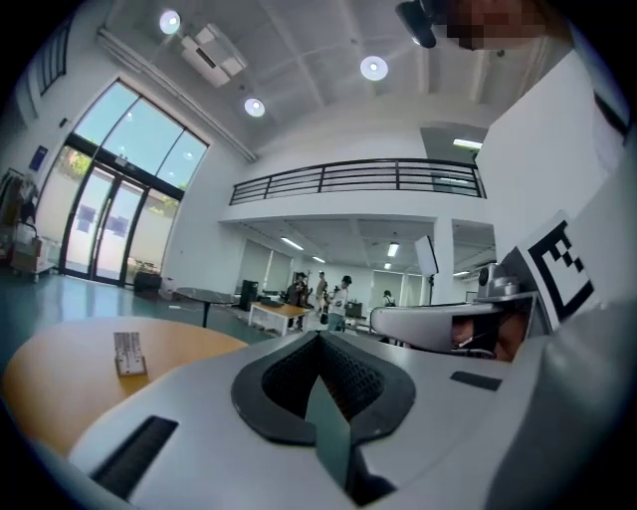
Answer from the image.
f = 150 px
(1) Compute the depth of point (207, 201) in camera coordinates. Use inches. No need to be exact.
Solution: About 134 in from the camera.
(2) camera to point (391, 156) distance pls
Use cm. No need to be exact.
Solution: Somewhere near 244 cm.
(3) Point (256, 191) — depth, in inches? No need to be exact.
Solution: Looks like 142 in.
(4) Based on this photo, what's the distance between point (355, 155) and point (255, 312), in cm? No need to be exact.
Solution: It comes to 500 cm.
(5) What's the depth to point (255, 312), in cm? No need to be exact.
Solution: About 444 cm.
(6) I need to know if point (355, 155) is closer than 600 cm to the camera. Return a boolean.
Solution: true
